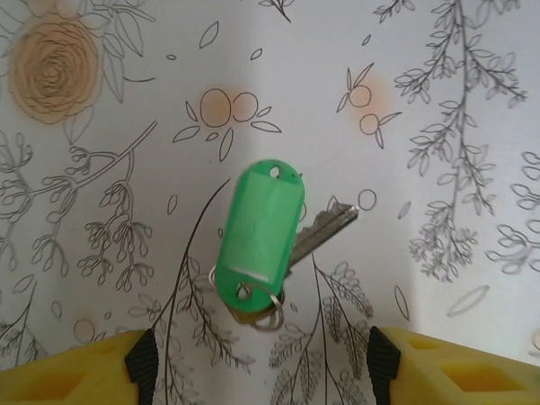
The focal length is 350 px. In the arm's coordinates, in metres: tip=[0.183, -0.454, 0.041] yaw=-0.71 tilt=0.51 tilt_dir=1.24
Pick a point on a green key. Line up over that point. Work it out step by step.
Green key: pixel (261, 236)
Going straight down, the gripper lands at: (275, 322)
Gap right in the image ≈ -0.004 m
Gap up in the image ≈ 0.029 m
Image right, in the arm's axes = (cos(yaw), sin(yaw)) = (cos(-0.71), sin(-0.71)) = (0.758, -0.652)
Image up, in the arm's axes = (-sin(yaw), cos(yaw)) = (0.652, 0.758)
Move = gap right × image right + gap up × image up = -0.004 × (0.758, -0.652) + 0.029 × (0.652, 0.758) = (0.016, 0.025) m
Goal = tip + move = (0.183, -0.454) + (0.016, 0.025) = (0.199, -0.429) m
Distance to move = √(0.016² + 0.025²) = 0.030 m
Already lined up (within 0.02 m)? 0.030 ≥ 0.02, so no
